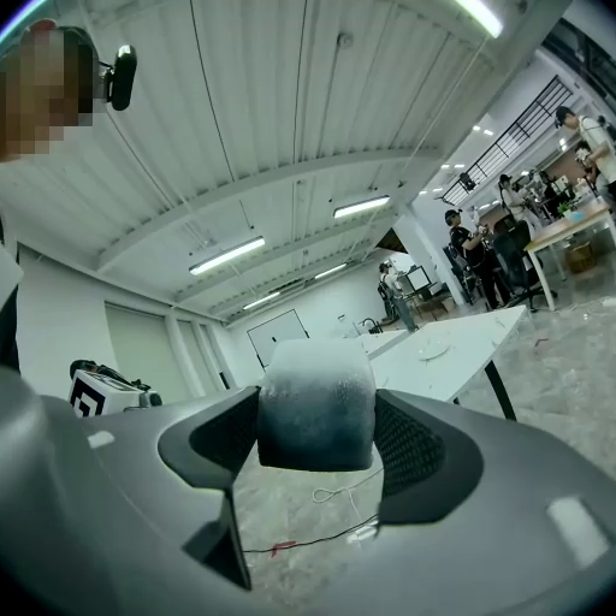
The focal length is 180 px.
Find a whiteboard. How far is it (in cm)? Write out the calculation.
Location: (286, 326)
Opposite edges: (255, 349), (302, 326)
Size in the image = sqrt((302 - 255)**2 + (349 - 326)**2) = 52 px
True size ~ 122.8 cm
Depth = focal length * true size / size in the image = 180 * 122.8 / 52 = 425.1 cm
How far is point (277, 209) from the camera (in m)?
2.545
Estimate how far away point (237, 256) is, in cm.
319.9
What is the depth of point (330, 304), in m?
4.964
